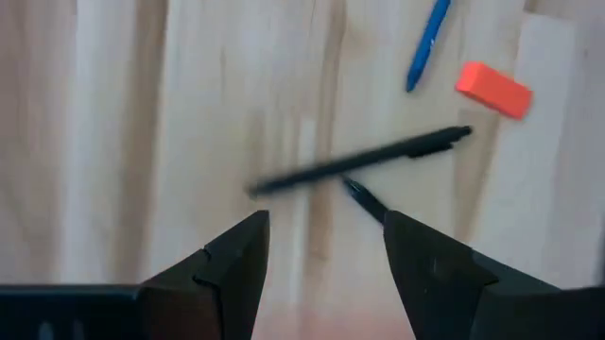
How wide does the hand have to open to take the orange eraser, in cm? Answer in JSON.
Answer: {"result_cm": 2.2}
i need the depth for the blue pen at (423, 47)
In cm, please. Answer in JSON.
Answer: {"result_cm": 18.9}
